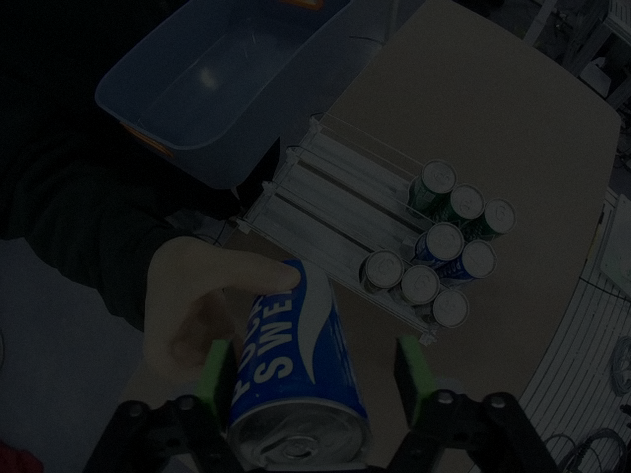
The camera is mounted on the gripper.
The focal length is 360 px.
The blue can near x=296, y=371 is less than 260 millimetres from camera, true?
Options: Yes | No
Yes
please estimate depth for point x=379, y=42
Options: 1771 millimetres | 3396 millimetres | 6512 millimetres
1771 millimetres
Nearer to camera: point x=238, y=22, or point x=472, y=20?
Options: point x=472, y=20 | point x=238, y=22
point x=238, y=22
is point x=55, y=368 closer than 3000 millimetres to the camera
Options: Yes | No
Yes
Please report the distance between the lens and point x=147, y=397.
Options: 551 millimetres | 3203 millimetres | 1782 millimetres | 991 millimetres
551 millimetres
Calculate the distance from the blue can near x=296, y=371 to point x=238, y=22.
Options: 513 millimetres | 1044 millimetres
513 millimetres
